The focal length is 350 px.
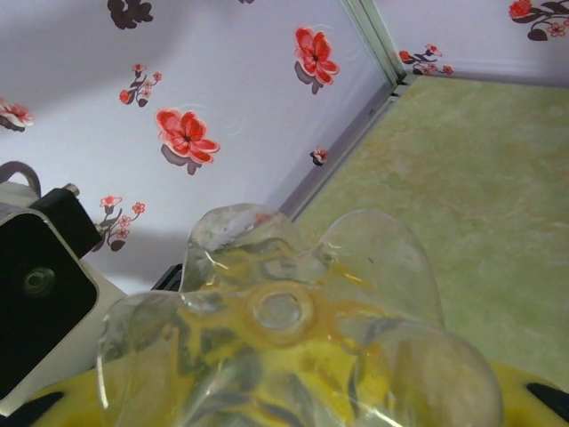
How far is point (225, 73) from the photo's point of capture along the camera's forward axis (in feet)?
1.853

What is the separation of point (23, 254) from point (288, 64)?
1.930 ft

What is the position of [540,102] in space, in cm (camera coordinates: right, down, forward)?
(34.7, -15.2, 46.8)

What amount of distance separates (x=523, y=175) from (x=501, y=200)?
1.63 inches

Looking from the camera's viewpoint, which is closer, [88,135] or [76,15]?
[76,15]

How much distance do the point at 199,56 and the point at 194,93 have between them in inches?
2.24

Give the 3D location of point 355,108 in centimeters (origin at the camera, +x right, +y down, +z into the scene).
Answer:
(14.2, -21.8, 71.8)

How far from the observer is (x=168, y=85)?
53.1cm

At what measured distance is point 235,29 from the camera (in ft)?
1.788

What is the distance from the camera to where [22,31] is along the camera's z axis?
0.427m

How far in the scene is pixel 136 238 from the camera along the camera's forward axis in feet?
1.965

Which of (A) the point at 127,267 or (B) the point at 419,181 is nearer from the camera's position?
(B) the point at 419,181

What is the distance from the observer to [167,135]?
55.9cm

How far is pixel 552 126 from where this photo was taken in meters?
0.440

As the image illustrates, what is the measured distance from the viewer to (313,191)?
0.679m

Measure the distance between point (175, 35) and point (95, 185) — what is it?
259 mm

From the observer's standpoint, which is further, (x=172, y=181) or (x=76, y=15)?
(x=172, y=181)
